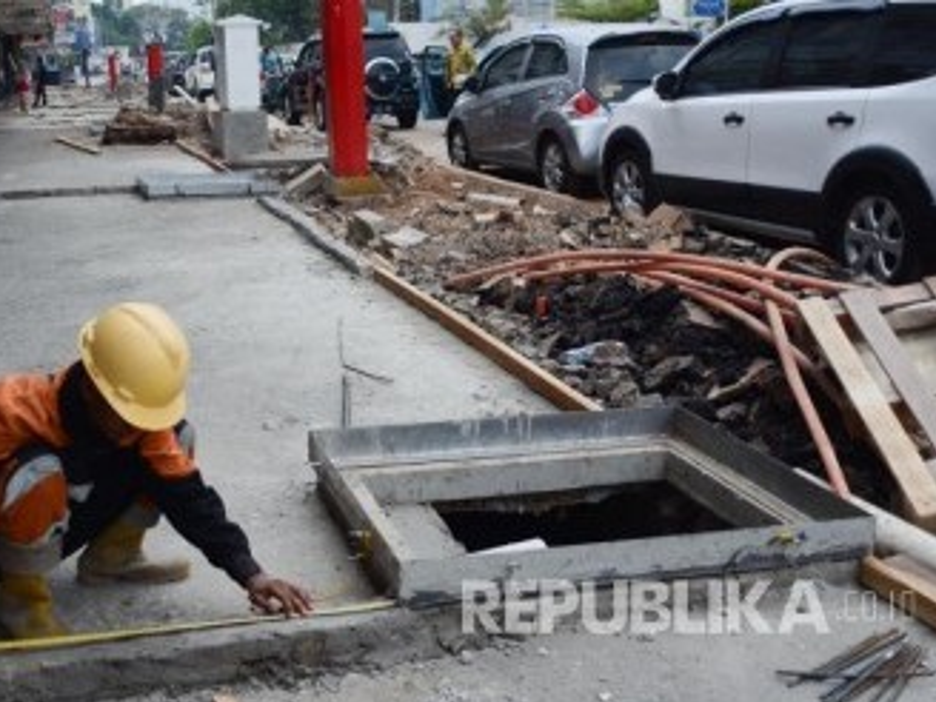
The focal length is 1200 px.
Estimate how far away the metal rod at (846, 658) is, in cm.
334.5
